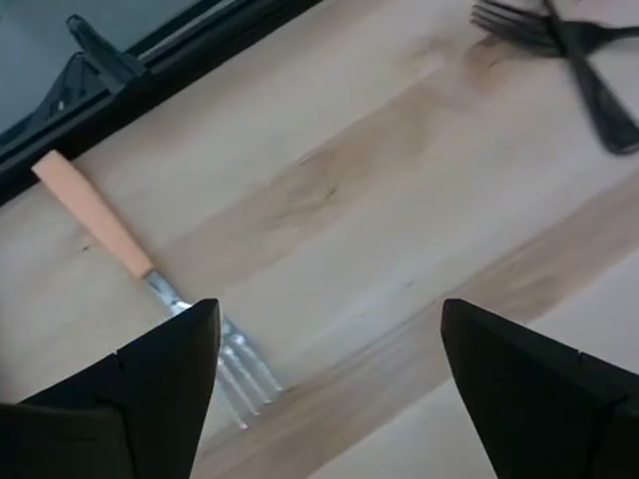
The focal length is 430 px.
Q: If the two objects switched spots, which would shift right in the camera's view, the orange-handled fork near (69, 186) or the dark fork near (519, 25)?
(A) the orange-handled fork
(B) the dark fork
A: (A) the orange-handled fork
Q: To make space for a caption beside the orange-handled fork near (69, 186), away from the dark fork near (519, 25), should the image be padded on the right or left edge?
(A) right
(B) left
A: (B) left
